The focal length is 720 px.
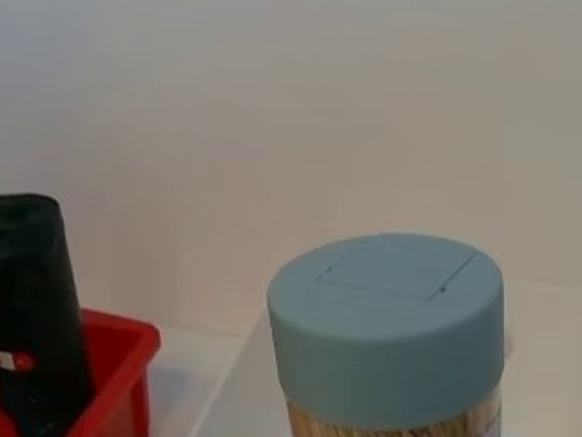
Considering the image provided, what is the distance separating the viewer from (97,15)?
1.475ft

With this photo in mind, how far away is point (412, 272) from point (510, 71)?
292mm

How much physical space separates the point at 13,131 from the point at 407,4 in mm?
277

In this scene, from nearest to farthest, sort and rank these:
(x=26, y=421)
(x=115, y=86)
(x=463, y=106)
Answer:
(x=26, y=421), (x=463, y=106), (x=115, y=86)

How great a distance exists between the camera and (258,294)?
51.1 cm

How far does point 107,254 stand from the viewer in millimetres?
531

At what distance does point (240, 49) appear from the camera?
1.419 ft

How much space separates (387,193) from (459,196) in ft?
0.15

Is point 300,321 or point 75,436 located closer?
point 300,321

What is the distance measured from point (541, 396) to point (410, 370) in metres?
0.32

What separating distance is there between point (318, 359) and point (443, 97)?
31.5 centimetres

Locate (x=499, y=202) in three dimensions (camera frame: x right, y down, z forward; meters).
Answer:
(0.128, -0.010, 0.428)

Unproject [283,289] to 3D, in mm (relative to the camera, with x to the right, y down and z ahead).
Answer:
(-1, 13, 134)

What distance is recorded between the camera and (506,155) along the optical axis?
41.3 cm

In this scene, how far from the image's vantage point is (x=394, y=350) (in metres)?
0.11

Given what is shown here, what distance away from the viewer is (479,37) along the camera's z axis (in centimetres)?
38.9

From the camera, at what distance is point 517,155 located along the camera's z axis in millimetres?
412

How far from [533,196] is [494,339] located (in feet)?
1.03

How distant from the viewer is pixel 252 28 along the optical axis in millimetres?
425

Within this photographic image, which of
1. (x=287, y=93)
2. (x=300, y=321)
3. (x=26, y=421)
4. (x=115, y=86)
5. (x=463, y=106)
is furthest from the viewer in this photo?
(x=115, y=86)

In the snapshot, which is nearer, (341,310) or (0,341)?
(341,310)

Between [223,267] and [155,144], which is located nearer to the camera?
[155,144]

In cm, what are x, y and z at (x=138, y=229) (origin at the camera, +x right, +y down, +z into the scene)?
(-10.4, 0.8, 51.3)
